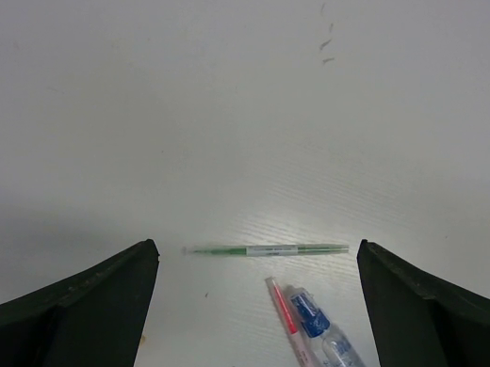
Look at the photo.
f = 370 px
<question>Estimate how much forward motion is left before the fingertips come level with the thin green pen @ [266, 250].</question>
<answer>10.4cm</answer>
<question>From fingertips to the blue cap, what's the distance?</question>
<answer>19.8cm</answer>
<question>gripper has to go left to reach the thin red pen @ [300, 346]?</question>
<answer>No</answer>
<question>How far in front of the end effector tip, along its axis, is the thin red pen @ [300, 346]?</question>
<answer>3.4cm</answer>
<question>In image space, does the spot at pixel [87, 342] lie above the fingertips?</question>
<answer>No</answer>
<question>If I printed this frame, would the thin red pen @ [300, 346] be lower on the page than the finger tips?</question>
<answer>Yes</answer>
